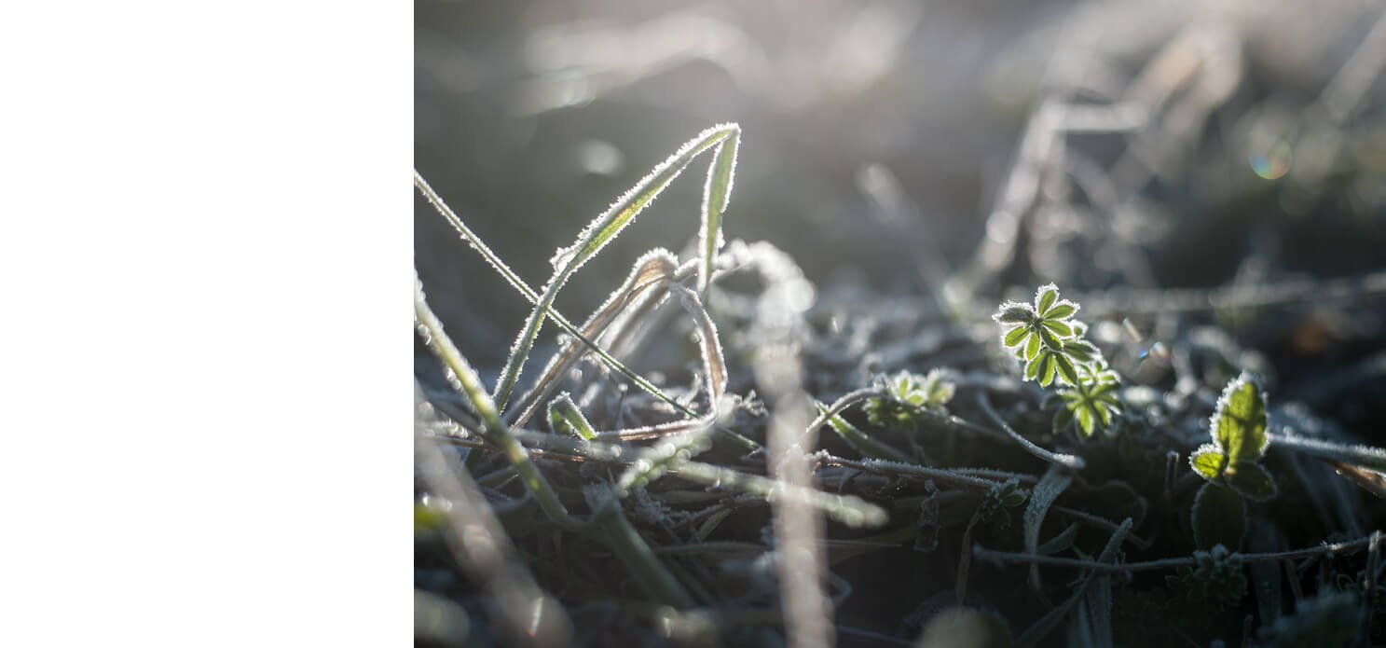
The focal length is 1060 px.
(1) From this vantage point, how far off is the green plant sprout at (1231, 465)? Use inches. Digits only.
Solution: 5.7
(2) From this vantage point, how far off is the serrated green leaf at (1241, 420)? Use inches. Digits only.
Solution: 5.6
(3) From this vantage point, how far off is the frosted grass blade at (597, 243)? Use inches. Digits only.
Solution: 6.0
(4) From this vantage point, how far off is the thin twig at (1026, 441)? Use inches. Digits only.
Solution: 6.0
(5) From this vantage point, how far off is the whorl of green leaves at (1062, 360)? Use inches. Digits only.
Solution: 5.9
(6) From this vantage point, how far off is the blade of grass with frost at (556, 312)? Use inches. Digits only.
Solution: 5.8
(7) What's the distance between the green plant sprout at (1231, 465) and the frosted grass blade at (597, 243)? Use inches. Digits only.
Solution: 3.7
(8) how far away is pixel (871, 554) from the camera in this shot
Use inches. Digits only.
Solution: 5.9
